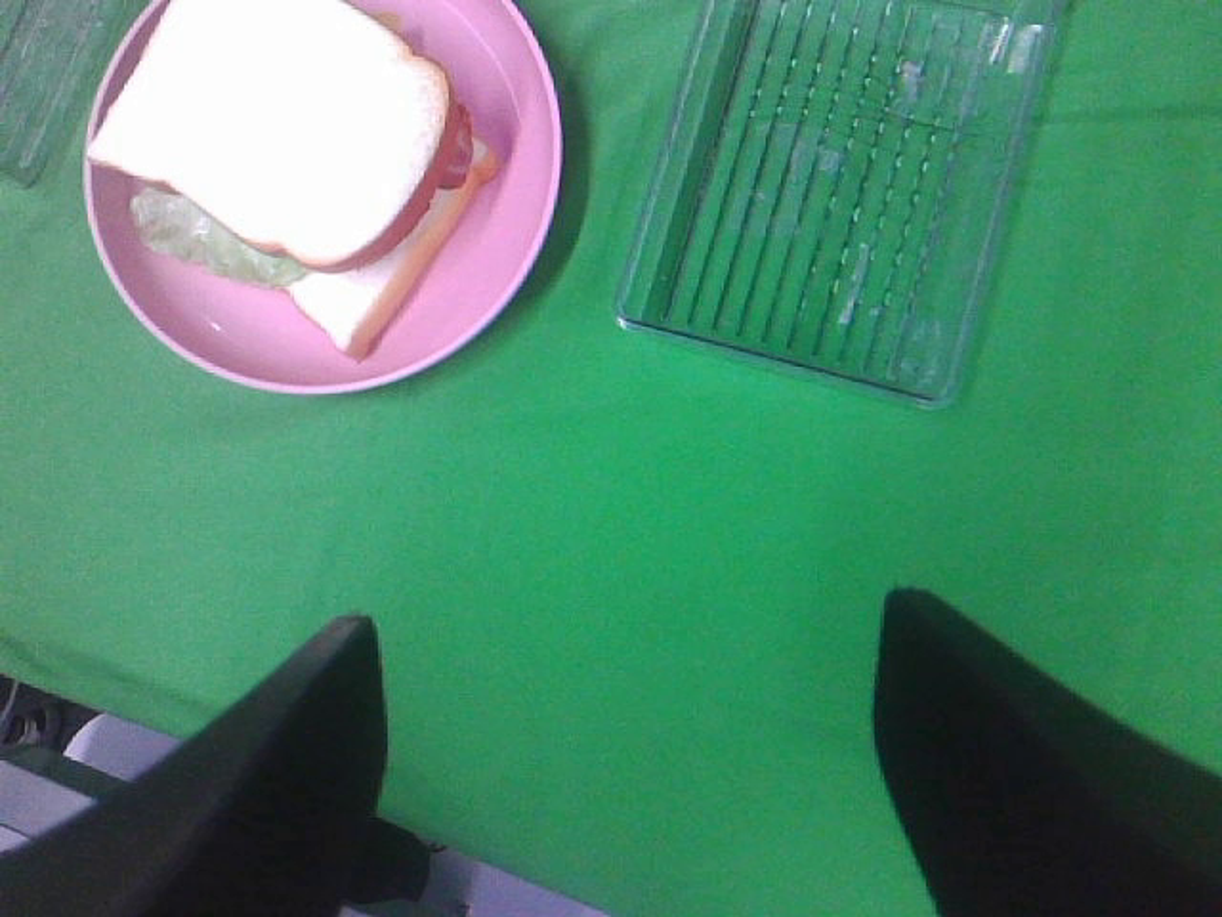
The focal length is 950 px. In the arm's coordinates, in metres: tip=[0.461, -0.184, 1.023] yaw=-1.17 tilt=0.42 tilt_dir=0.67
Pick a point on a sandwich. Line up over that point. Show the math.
Sandwich: at (268, 132)
Spot straight below the gripper: (673, 523)
Gap right in the picture ≈ -0.167 m
Gap up in the picture ≈ 0.162 m
Picture right, in the arm's axes = (cos(yaw), sin(yaw)) = (cos(-1.17), sin(-1.17)) = (0.390, -0.921)
Picture up, in the arm's axes = (-sin(yaw), cos(yaw)) = (0.921, 0.390)
Move = gap right · picture right + gap up · picture up = -0.167 · (0.390, -0.921) + 0.162 · (0.921, 0.390) = (0.084, 0.217) m
New position = tip + move = (0.461, -0.184) + (0.084, 0.217) = (0.545, 0.033) m
Length of the move = √(0.084² + 0.217²) = 0.233 m
Already lined up (within 0.02 m)? 0.233 ≥ 0.02, so no
